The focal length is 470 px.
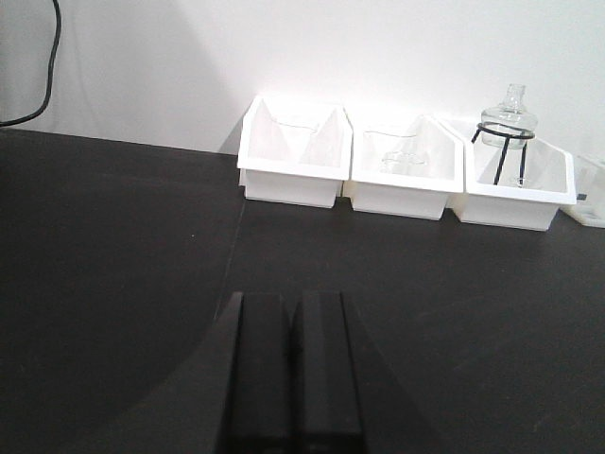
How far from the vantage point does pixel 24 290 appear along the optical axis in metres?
0.418

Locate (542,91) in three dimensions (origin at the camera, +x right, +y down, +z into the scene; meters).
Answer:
(0.436, -0.202, 0.820)

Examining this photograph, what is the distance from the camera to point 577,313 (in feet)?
1.616

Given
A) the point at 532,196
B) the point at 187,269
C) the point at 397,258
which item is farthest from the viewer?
the point at 532,196

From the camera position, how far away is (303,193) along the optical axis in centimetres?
66.8

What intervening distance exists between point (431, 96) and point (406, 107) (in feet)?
0.153

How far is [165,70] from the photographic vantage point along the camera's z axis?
807 mm

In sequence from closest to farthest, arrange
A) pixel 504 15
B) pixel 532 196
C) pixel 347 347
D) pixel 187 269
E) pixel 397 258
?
pixel 347 347 → pixel 187 269 → pixel 397 258 → pixel 532 196 → pixel 504 15

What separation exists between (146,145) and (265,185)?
11.89 inches

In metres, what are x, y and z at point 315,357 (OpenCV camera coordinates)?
(0.004, 0.028, 0.088)

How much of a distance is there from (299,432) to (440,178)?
2.169 ft

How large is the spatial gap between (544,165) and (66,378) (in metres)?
0.692

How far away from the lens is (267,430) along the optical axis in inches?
2.91

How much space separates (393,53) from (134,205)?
49.1 cm

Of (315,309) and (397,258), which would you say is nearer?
(315,309)

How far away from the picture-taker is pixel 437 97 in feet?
2.706

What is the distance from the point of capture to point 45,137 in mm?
827

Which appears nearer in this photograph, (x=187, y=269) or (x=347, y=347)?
(x=347, y=347)

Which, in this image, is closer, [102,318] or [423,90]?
[102,318]

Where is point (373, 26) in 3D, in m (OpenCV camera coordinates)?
(0.136, -0.298, 0.774)

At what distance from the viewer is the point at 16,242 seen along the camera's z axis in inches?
19.37

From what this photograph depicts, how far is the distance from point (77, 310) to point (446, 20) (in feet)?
2.272

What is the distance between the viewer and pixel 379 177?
64.4 centimetres
